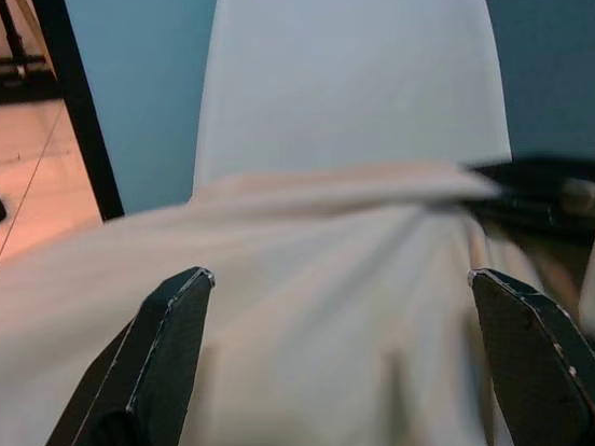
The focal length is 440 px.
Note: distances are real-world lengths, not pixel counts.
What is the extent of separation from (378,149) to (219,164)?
6.94 inches

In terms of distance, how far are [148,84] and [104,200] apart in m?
0.152

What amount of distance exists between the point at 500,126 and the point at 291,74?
252 millimetres

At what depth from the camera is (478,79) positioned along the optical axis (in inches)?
19.14

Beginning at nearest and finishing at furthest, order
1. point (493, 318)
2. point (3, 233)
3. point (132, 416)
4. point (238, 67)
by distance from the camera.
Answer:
point (132, 416), point (493, 318), point (238, 67), point (3, 233)

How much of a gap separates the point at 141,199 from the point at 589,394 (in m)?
0.530

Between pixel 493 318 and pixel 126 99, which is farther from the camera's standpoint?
pixel 126 99

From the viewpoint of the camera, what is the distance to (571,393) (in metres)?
0.069

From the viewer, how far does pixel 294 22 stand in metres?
0.436

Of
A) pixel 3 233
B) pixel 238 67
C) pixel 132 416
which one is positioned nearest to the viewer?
pixel 132 416

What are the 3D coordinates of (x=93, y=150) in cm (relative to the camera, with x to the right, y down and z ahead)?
(-22.9, -8.2, 50.1)

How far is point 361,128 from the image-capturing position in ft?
1.576

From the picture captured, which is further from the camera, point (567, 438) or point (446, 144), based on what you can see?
point (446, 144)

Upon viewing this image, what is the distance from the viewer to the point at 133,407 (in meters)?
0.069

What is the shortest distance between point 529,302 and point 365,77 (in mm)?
419

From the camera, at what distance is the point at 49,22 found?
0.436 metres

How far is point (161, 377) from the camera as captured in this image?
7.9cm

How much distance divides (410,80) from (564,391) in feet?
1.482

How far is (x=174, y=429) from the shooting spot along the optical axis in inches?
3.35

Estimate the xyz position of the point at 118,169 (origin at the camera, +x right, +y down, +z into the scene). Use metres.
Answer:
(-0.207, -0.062, 0.514)

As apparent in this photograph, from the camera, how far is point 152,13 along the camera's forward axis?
0.446 metres

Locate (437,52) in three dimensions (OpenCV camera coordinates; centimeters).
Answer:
(15.2, -18.6, 47.2)

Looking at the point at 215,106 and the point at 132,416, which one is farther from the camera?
the point at 215,106
